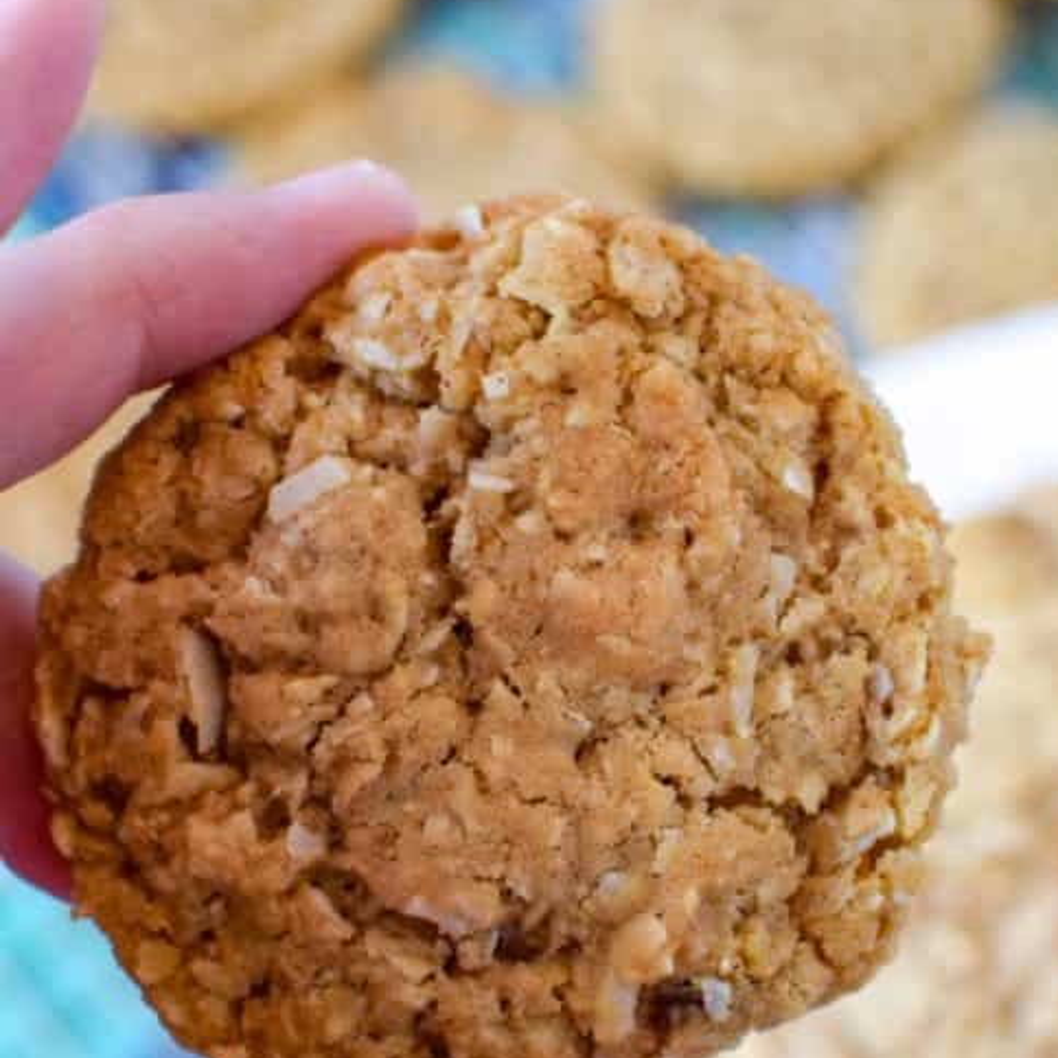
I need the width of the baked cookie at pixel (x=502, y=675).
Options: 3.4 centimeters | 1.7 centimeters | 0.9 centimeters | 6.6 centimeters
6.6 centimeters
